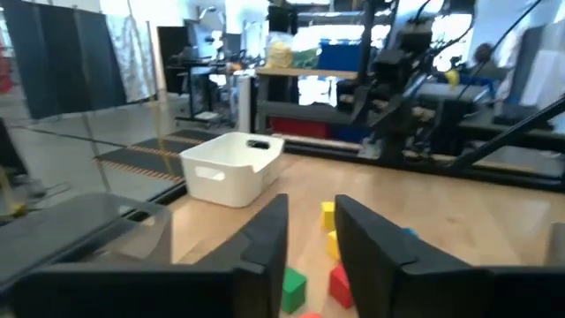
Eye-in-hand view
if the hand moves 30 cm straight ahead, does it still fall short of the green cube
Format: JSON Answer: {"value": false}
